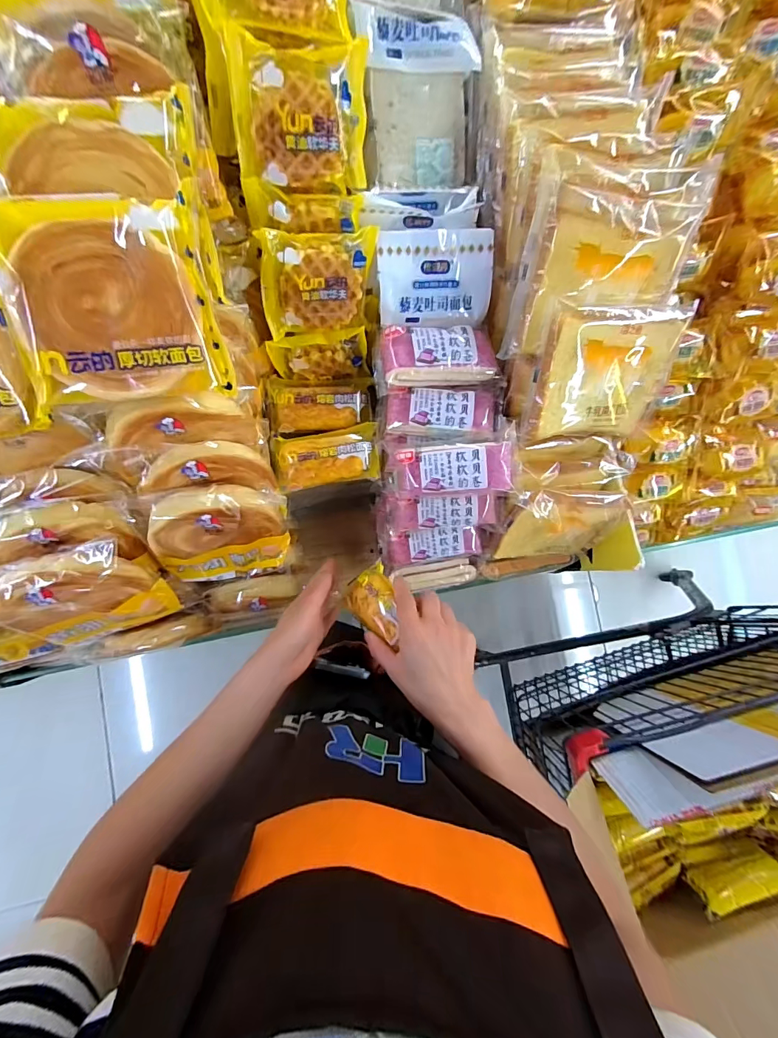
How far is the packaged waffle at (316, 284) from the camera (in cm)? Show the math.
Edge pixels: (259, 274), (371, 274)
Actual span ≈ 11.2 cm
Apparent span = 371 - 259 = 112 px
Focal length ≈ 420 px
Depth = focal length × actual span / apparent span = 420 × 11.2 / 112 = 42.0 cm
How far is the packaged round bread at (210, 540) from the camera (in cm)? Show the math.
Edge pixels: (146, 534), (290, 534)
Actual span ≈ 15.6 cm
Apparent span = 290 - 146 = 144 px
Depth = focal length × actual span / apparent span = 420 × 15.6 / 144 = 45.5 cm
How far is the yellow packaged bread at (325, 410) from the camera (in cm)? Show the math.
Edge pixels: (267, 408), (372, 408)
Actual span ≈ 12.3 cm
Apparent span = 372 - 267 = 105 px
Depth = focal length × actual span / apparent span = 420 × 12.3 / 105 = 49.2 cm
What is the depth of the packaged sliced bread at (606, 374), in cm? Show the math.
Edge pixels: (521, 433), (691, 309)
Actual span ≈ 21.5 cm
Apparent span = √((691 - 521)² + (433 - 309)²) = 210 px
Depth = focal length × actual span / apparent span = 420 × 21.5 / 210 = 43.0 cm
